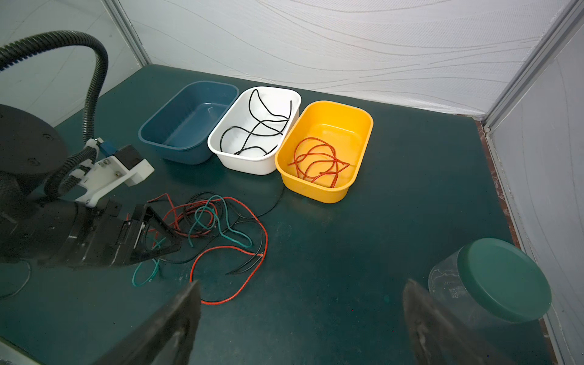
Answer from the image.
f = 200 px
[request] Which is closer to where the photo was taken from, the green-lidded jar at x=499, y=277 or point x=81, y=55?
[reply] green-lidded jar at x=499, y=277
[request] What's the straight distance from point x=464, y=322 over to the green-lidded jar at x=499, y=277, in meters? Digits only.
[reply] 0.091
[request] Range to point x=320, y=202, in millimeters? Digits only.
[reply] 419
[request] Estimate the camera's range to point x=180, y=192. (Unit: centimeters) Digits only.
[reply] 44.1
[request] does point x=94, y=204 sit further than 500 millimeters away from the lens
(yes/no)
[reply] no
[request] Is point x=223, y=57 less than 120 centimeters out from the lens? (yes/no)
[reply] yes
